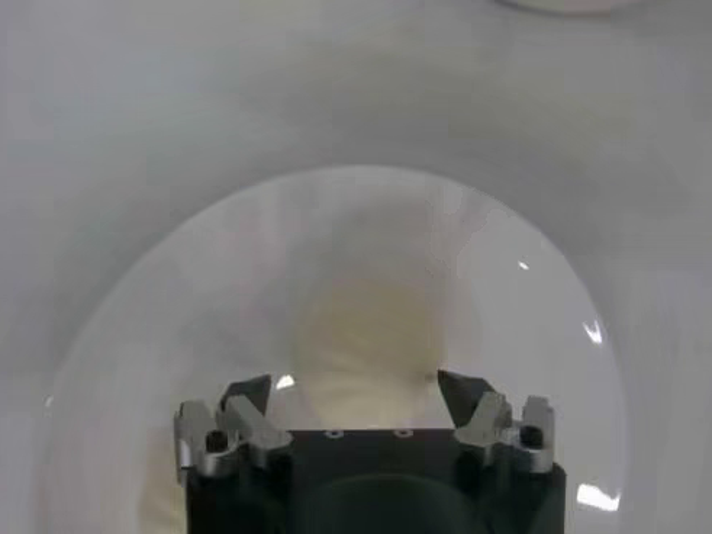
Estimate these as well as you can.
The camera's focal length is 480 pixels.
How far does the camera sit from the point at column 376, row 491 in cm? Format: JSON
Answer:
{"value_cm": 13.3}
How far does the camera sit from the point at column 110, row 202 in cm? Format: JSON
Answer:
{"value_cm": 22.3}
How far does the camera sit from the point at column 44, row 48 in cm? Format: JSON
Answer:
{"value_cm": 21.4}
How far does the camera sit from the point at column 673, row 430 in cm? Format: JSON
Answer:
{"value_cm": 32.6}
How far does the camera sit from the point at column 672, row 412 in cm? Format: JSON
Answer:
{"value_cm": 32.5}
